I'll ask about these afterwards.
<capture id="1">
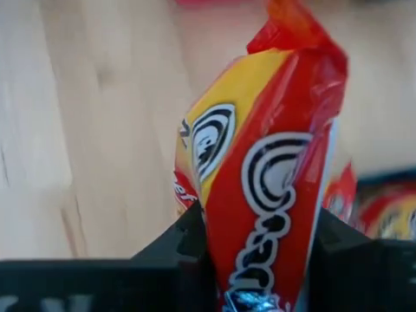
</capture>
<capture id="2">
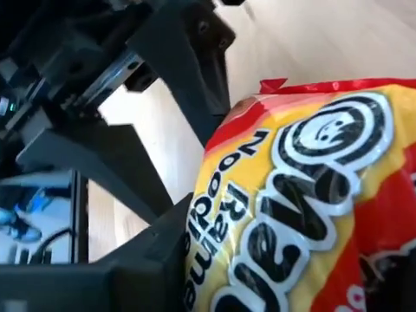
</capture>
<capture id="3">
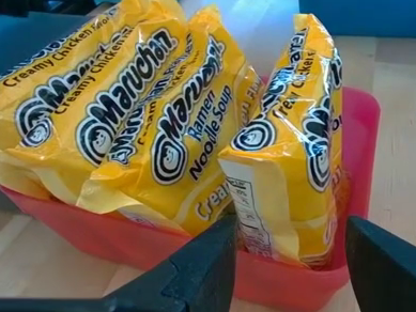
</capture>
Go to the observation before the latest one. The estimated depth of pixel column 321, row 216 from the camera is 5.8 cm.
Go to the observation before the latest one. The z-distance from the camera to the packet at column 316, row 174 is 6.2 cm.
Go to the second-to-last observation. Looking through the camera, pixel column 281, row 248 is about 6.0 cm away.
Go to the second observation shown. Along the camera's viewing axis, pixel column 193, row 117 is 10.8 cm out.
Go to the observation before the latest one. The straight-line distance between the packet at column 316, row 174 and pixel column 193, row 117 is 5.8 cm.
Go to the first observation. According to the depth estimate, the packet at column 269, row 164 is 6.1 cm from the camera.
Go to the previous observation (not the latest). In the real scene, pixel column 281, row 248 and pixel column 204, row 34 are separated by 10.0 cm, point to point.
